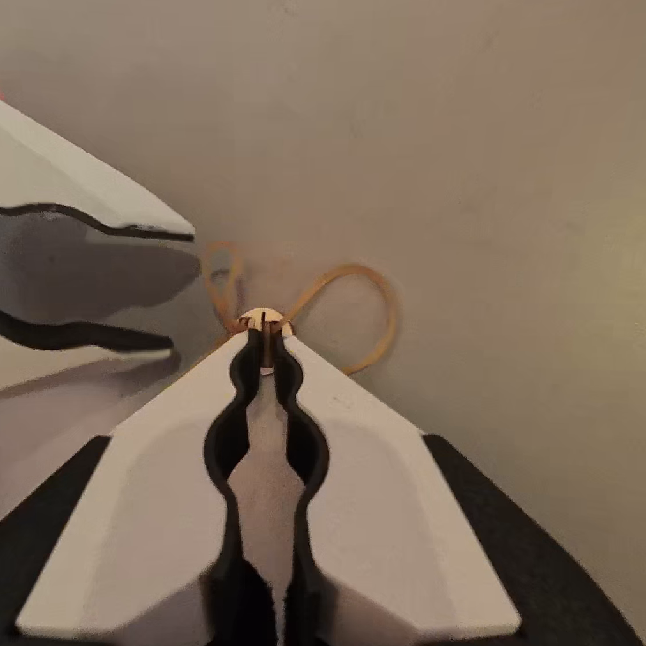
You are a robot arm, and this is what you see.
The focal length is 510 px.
Depth reading at the surface at [337, 297]? Tell me briefly.
Estimated at 157 millimetres.
Figure out the depth difference between the surface at [235, 102] and the closer surface at [184, 388]
Tell me briefly.
Something like 70 millimetres.
How far is the surface at [337, 297] away from the surface at [349, 565]? Answer in a sentence.
That's roughly 98 millimetres.
The surface at [349, 565] closer than the surface at [281, 170]? Answer yes or no.
yes
how far apart the surface at [215, 327] and the surface at [235, 102]
Answer in a sentence.
That's roughly 73 millimetres.
Quick one: depth of the surface at [215, 327]? Tell me briefly.
Looks like 166 millimetres.
Tell me how far into the scene the surface at [365, 116] sits, measured from the camera. Tell me briefly.
Around 163 millimetres.
Measure how far the surface at [365, 116] and the surface at [281, 170] are from each other. Tell me briefly.
Somewhere around 29 millimetres.
